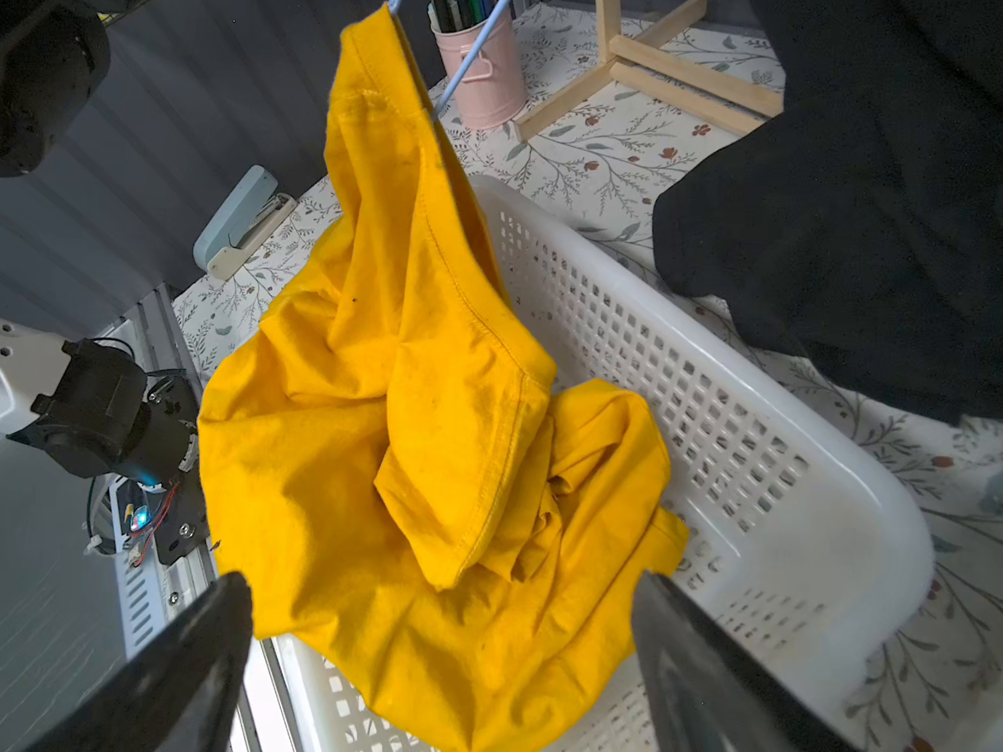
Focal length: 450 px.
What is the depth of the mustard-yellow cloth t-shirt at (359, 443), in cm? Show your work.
Actual size ≈ 20.9 cm
Edges: (214, 539), (529, 333)
Size in the image = √((529 − 214)² + (539 − 333)²) = 376 px
Distance from the camera = focal length × actual size ÷ size in the image = 450 × 20.9 ÷ 376 = 25.0 cm
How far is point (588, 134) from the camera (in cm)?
50.9
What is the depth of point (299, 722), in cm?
20.1
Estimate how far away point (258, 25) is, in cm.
56.7
